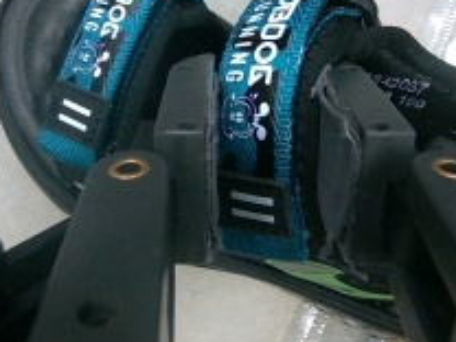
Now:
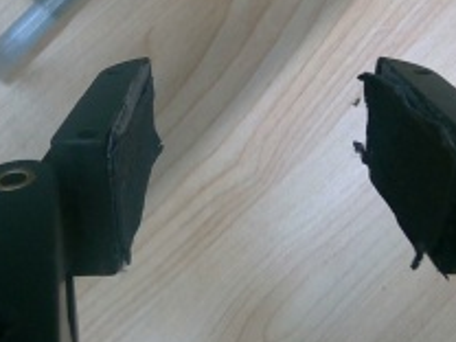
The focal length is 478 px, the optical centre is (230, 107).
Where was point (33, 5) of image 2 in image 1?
out of view
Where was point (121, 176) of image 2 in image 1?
on the gripper
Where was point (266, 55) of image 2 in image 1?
out of view
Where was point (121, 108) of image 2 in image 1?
on the gripper
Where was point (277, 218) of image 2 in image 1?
out of view
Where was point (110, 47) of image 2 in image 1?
out of view
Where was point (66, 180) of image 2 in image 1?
on the gripper
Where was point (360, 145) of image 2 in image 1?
out of view
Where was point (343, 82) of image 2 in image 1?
out of view
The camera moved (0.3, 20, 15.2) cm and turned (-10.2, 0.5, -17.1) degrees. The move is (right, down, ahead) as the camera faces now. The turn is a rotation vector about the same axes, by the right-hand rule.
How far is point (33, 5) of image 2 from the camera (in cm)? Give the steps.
Same point in image 1: out of view, so can't triangulate
Depth by eye ≈ 19.4 cm
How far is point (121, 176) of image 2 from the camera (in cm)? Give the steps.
Same point in image 1: it moves with the camera, so can't triangulate
Depth by eye ≈ 8.5 cm
